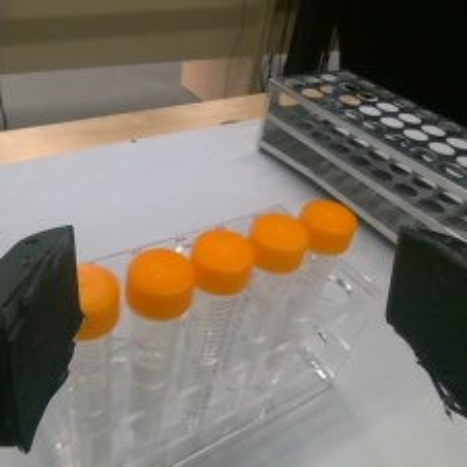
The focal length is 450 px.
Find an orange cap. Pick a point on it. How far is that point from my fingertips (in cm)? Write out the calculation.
Where the fingertips would meet: pixel (227, 255), depth ~ 11.2 cm
Orange cap: pixel (160, 271), depth ~ 13.3 cm
Forward = object depth - fingertip depth = 13.3 - 11.2 = 2.1 cm
Right of the fingertips ~ -1.8 cm
Down from the fingertips ~ 0.5 cm
Distance = sqrt(forward**2 + right**2 + down**2) = sqrt(2.1**2 + (-1.8)**2 + 0.5**2) = 2.8 cm
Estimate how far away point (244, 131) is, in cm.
48.8
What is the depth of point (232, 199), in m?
0.385
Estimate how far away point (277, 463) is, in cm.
21.6
